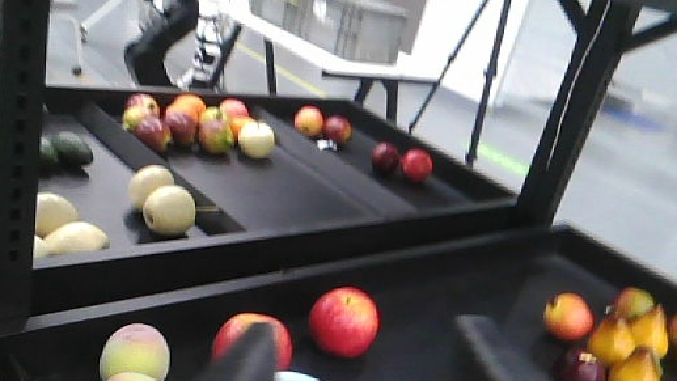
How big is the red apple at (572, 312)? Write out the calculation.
Physical size: about 7.7 cm
Endpoints: (552, 333), (585, 301)
Size in the image = sqrt((585 - 552)^2 + (333 - 301)^2) = 46 px
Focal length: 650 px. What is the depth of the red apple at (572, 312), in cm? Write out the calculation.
Depth = focal length * physical size / size in the image = 650 * 7.7 / 46 = 108.8 cm
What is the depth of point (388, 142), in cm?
179.9
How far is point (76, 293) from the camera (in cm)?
84.0
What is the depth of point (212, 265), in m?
0.968
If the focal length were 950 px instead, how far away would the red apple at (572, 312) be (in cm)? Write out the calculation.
Depth = focal length * physical size / size in the image = 950 * 7.7 / 46 = 159.0 cm
